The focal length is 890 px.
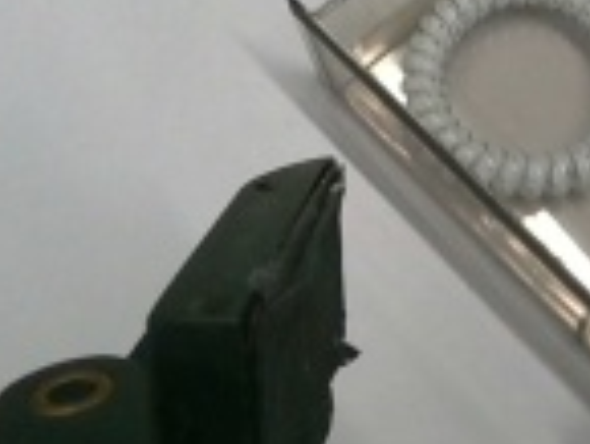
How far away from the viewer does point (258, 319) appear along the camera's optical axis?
0.237 ft

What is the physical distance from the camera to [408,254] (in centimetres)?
17.5

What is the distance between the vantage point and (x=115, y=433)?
0.217ft

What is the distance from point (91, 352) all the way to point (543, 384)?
85 millimetres

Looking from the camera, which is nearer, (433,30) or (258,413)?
(258,413)

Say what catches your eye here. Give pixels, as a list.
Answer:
- white spiral hair tie (539,83)

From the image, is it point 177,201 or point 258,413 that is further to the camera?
point 177,201

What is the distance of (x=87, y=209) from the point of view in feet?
0.63

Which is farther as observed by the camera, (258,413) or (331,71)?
(331,71)

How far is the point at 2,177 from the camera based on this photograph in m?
0.20

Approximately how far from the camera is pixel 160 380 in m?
0.07

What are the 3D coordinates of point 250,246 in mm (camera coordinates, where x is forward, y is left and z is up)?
(82, 4, -2)

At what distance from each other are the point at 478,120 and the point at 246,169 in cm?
4.9

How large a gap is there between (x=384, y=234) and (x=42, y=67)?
8.6cm

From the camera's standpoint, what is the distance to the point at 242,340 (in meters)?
0.07

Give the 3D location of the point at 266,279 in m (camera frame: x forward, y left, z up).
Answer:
(0.077, 0.002, -0.005)

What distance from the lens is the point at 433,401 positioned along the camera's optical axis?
16.3 centimetres
